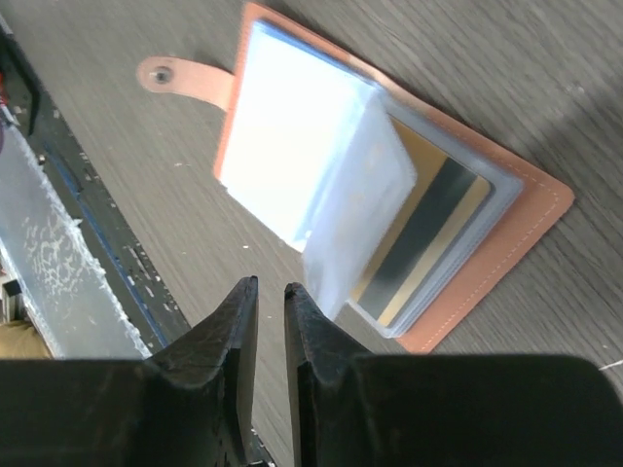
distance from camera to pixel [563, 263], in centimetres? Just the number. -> 15.5
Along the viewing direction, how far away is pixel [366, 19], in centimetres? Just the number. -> 17.1
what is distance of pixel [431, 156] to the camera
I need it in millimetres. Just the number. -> 157
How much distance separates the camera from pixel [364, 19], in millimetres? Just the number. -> 171
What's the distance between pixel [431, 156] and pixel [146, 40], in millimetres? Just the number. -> 210
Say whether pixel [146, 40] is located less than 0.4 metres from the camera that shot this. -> Yes
